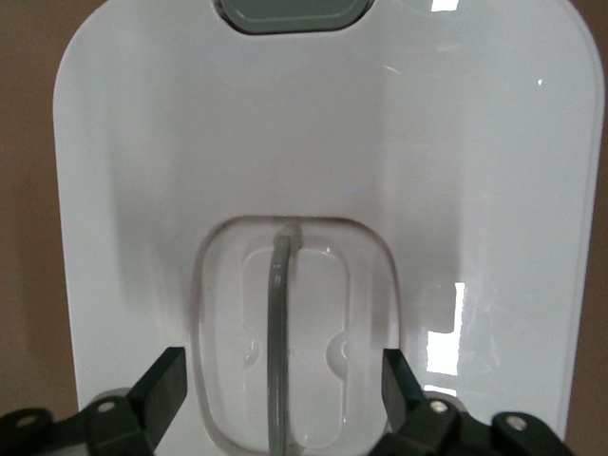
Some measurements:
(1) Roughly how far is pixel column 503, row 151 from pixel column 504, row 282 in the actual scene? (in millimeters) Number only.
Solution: 52
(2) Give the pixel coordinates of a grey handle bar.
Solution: column 277, row 324
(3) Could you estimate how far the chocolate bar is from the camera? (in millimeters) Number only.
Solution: no chocolate bar in this image
